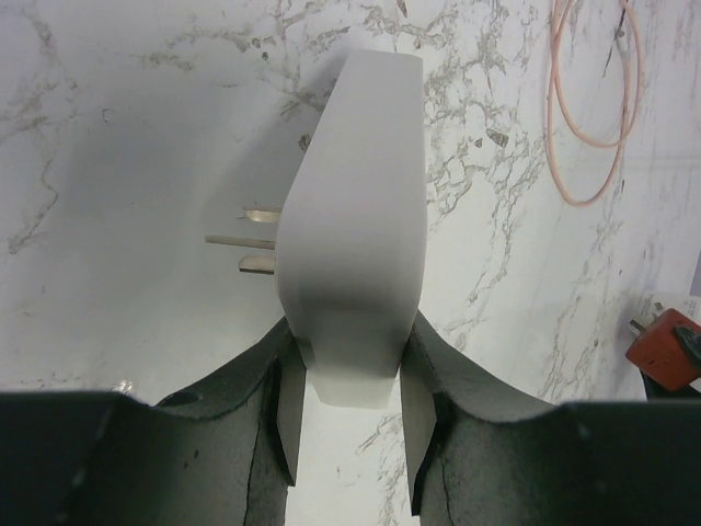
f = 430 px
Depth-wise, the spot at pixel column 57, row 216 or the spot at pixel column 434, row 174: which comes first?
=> The spot at pixel column 57, row 216.
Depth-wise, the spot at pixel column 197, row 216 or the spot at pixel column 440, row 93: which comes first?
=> The spot at pixel column 197, row 216.
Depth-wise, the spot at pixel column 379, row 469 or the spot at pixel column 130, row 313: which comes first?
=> The spot at pixel column 130, row 313.
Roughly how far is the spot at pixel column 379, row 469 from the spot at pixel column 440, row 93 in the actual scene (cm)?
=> Approx. 21.4 centimeters.
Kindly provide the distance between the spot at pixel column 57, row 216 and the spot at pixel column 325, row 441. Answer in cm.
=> Approx. 15.4 centimeters.
